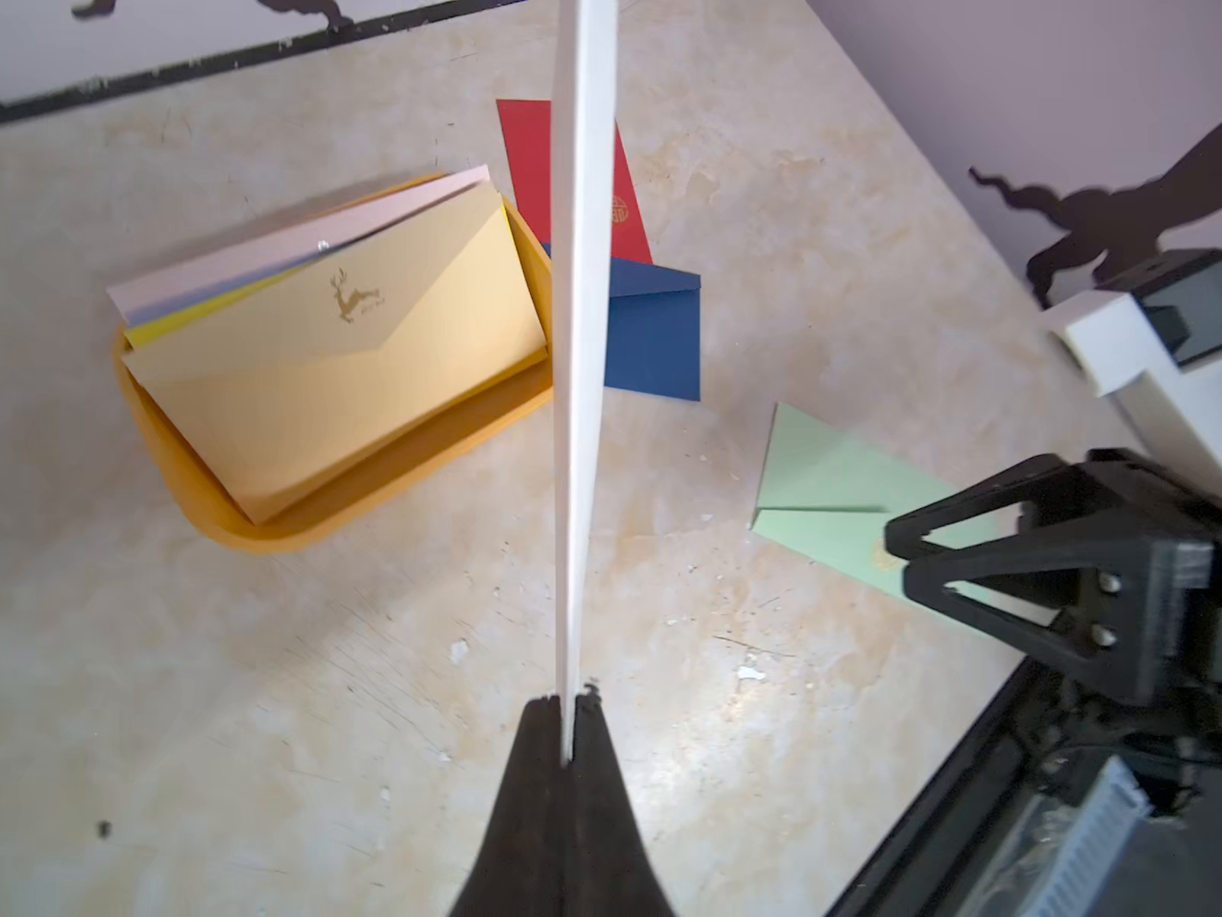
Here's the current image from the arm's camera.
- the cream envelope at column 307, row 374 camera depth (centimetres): 28.7
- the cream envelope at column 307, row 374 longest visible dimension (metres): 0.215
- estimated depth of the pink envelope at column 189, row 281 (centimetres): 27.2
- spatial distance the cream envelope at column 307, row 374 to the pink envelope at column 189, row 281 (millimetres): 72
